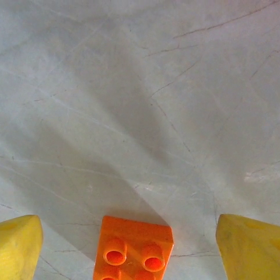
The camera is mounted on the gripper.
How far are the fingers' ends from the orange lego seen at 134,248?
1.1cm
